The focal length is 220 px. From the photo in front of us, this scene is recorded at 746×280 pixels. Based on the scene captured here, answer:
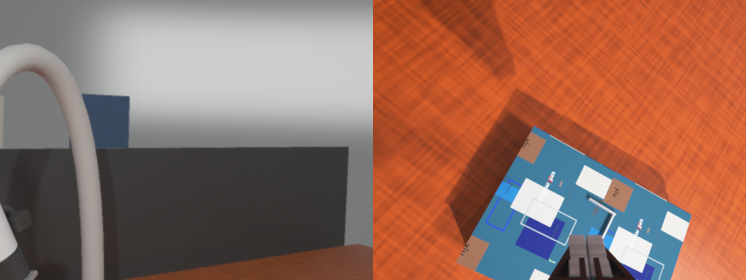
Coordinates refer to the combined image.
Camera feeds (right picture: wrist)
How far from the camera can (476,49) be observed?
218mm

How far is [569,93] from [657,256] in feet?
0.58

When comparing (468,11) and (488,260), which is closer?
(488,260)

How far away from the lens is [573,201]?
185mm

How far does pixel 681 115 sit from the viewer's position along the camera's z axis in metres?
0.26

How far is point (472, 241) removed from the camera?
16.4 centimetres

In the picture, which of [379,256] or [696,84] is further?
[696,84]

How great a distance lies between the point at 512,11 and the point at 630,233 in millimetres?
249

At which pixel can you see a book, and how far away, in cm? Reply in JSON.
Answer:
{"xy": [563, 209], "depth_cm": 18.2}

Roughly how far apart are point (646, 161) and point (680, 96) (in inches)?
3.71

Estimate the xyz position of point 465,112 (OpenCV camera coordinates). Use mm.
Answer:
(-87, -25, 206)

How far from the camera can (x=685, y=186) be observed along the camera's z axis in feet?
0.79

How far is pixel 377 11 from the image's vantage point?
205 millimetres

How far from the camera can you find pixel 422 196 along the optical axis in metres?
0.19

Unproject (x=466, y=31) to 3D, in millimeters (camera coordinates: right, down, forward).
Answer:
(-92, -107, 219)

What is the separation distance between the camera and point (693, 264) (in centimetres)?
22.7

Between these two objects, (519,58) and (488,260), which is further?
(519,58)

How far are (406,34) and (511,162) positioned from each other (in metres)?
0.15
